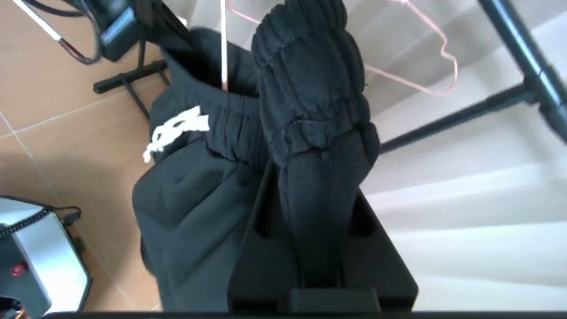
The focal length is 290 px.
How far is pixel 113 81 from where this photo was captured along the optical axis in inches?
48.26

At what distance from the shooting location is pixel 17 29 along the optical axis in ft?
3.65

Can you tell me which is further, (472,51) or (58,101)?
(58,101)

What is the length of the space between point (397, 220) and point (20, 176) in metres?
1.35

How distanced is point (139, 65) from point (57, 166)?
0.54m

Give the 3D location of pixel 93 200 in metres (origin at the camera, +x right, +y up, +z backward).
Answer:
(-0.735, -0.154, -1.106)

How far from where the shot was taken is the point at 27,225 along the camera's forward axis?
807mm

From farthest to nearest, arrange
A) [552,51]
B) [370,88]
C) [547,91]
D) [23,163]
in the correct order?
[23,163] → [370,88] → [552,51] → [547,91]

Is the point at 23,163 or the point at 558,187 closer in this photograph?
the point at 558,187

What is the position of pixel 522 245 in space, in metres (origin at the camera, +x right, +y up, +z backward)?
(0.596, -0.205, -0.687)

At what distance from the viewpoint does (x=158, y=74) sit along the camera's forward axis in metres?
1.35

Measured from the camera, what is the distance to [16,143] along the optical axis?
1028mm

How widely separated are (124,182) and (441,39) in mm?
1201

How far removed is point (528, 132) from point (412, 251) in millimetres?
584

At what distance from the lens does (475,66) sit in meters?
0.58

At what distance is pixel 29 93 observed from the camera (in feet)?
3.56

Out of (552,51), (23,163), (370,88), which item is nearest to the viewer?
(552,51)

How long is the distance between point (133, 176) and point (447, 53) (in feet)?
3.90

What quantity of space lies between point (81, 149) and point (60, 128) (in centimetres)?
11.1

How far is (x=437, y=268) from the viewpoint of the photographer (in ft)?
3.14

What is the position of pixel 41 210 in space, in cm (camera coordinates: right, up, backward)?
(-70.6, -14.4, -82.7)

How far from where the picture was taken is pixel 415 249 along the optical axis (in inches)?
38.91

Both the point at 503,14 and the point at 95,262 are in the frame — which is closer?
the point at 503,14
